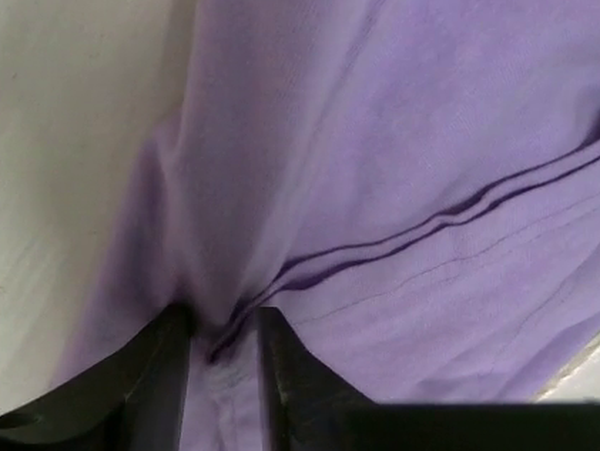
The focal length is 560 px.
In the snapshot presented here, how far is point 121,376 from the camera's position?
0.304 ft

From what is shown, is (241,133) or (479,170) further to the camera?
(479,170)

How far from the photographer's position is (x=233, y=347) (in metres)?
0.156

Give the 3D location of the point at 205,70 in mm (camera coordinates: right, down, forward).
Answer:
(-18, -30, 109)

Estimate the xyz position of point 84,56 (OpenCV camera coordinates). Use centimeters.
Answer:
(-3.9, -3.0, 9.9)

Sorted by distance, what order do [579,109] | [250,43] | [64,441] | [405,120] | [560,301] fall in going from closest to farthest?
1. [64,441]
2. [250,43]
3. [405,120]
4. [579,109]
5. [560,301]

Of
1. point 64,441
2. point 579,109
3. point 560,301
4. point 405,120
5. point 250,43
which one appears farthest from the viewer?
point 560,301

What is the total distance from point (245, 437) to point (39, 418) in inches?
4.88

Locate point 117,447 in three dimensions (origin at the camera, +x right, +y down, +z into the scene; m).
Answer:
(-0.029, 0.036, 0.086)

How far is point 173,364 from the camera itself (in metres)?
0.128

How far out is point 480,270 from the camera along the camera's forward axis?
0.176 metres

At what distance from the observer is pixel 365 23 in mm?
117

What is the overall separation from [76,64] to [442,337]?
0.142 meters

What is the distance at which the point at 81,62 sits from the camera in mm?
99

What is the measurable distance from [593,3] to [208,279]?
111 millimetres

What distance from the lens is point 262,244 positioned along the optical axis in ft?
0.444

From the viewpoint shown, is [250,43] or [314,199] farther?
[314,199]

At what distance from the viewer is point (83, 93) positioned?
0.335ft

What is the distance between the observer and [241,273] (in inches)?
5.45

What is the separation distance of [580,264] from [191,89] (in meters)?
0.166

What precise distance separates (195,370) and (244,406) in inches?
0.98

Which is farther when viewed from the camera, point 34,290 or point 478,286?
point 478,286

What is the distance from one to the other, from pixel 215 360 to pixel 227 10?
9.5 centimetres
